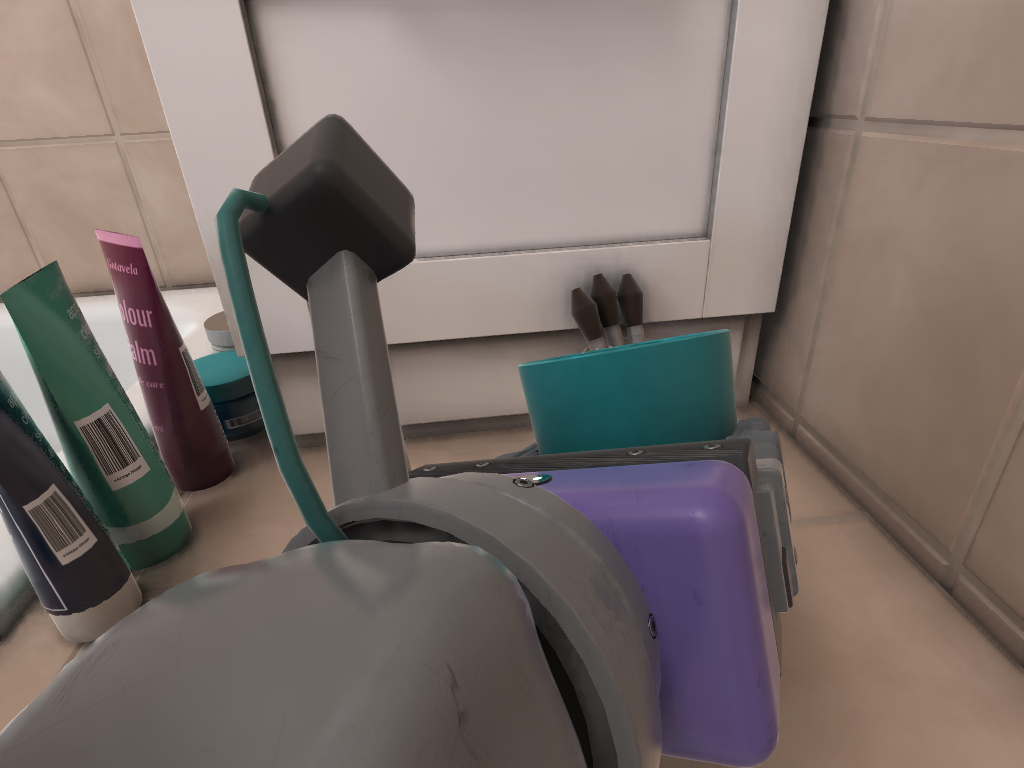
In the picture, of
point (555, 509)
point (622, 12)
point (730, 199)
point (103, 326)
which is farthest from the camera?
point (103, 326)

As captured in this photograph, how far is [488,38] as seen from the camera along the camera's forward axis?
322mm

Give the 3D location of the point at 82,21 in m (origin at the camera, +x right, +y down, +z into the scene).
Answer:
(-0.504, -0.426, 0.660)

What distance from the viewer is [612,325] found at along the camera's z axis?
14.58 inches

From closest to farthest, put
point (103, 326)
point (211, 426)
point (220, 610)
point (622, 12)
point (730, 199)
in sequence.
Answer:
point (220, 610) → point (622, 12) → point (730, 199) → point (211, 426) → point (103, 326)

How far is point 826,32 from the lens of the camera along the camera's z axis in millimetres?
350

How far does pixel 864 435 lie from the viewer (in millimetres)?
349

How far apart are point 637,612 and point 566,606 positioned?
0.079 ft

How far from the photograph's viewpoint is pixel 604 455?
140mm

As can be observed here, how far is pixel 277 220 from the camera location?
9.4 cm

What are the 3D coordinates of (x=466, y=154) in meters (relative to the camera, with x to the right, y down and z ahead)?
(-0.028, -0.142, 0.348)

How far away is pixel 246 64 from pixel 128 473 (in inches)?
9.29

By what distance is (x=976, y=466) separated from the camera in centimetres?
27.2

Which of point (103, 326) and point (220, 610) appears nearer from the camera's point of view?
point (220, 610)

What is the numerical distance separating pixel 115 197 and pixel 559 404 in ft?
2.69

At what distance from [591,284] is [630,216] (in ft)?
0.17

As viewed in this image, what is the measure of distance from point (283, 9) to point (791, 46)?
29.1 cm

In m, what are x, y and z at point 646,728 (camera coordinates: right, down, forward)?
(0.018, 0.046, 0.074)

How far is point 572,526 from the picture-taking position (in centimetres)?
9.3

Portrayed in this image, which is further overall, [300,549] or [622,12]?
[622,12]

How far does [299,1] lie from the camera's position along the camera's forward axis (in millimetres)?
305

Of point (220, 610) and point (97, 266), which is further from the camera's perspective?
point (97, 266)

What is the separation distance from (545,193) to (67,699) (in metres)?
0.35
